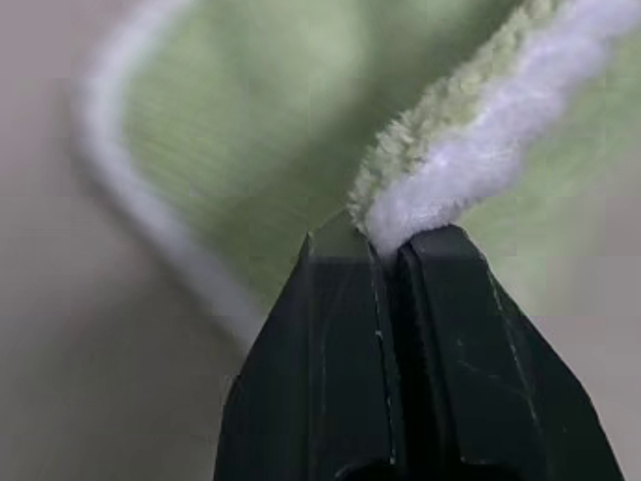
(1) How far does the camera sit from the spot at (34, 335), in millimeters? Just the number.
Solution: 166
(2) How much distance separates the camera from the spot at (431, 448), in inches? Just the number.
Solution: 2.5
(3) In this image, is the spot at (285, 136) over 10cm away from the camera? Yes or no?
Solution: Yes
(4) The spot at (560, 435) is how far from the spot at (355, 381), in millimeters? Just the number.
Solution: 18
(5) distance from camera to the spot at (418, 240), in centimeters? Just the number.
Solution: 8.1
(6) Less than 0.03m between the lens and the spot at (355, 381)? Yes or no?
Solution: No
